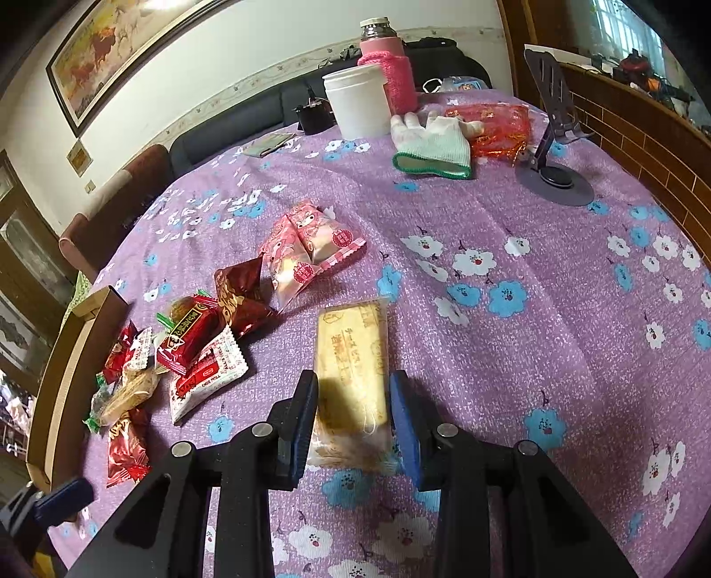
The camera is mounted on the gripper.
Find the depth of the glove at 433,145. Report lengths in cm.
22.0cm

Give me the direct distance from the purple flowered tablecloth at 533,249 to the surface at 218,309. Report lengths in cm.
22.2cm

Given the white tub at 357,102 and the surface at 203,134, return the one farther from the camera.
the surface at 203,134

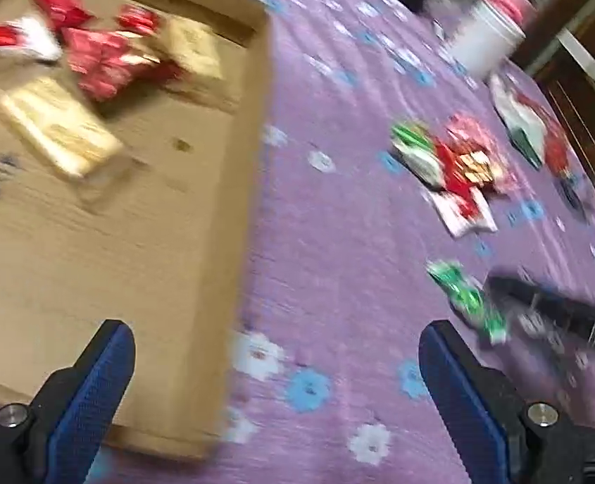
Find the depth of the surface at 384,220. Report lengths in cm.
29.4cm

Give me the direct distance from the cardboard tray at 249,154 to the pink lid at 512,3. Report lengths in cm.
63.1cm

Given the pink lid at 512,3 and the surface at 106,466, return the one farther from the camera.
the pink lid at 512,3

